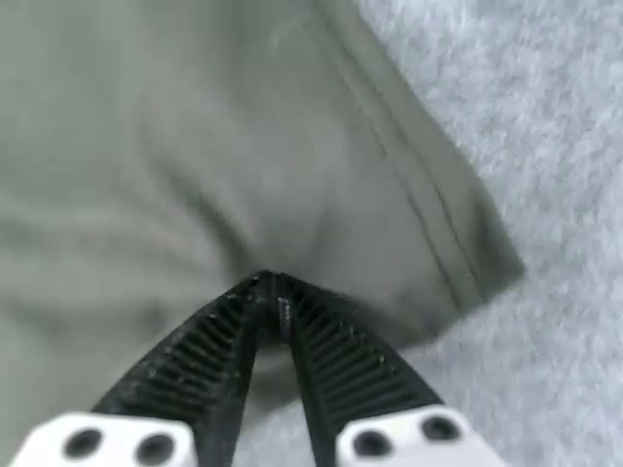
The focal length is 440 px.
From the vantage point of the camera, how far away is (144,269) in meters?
0.138

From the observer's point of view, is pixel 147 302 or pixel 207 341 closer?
pixel 207 341

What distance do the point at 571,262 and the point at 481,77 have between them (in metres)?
0.069

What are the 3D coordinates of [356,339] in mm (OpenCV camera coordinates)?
(12, 26, 104)

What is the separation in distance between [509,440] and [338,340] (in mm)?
104

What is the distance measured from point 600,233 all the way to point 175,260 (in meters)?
0.137

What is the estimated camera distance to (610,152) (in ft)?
0.450

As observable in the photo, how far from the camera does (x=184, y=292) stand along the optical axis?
141mm

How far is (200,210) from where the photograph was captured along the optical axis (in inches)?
5.18

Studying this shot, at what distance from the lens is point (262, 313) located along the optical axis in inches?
4.84

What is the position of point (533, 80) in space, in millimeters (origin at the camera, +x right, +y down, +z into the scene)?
(66, -43, 129)

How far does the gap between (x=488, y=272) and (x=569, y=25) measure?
0.076 m

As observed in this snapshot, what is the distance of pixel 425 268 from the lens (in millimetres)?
136

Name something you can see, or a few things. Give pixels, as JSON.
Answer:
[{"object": "shirt", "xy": [195, 146]}]

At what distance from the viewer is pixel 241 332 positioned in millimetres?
107

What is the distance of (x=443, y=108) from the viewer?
0.129m

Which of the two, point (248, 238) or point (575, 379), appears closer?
point (248, 238)

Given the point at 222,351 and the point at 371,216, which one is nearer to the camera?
the point at 222,351
